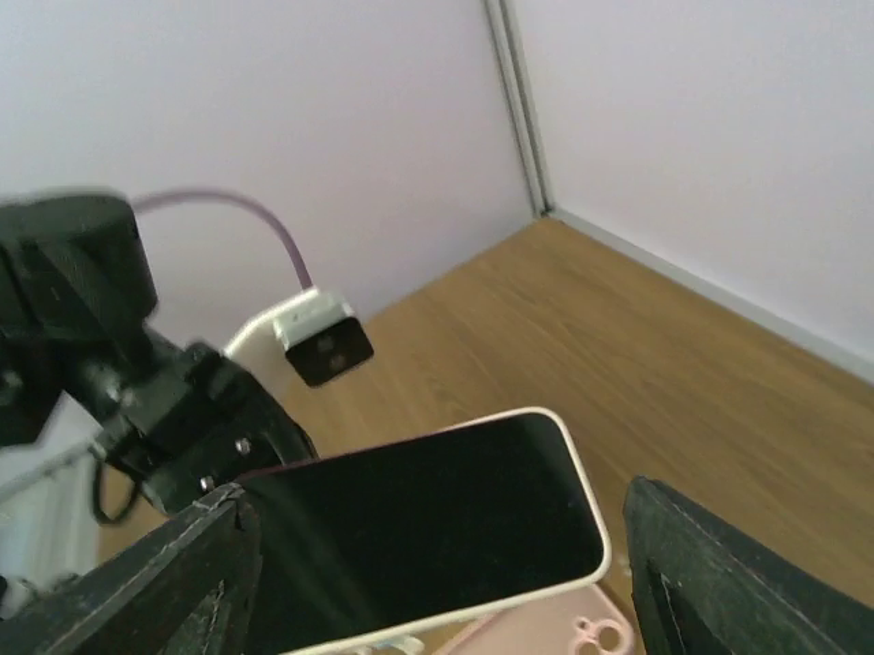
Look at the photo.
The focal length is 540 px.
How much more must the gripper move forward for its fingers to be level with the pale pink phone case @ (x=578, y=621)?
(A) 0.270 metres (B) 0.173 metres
B
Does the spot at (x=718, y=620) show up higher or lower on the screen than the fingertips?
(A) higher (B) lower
B
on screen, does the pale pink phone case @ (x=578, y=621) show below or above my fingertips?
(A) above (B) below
B
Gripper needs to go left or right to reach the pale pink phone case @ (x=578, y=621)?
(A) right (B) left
A
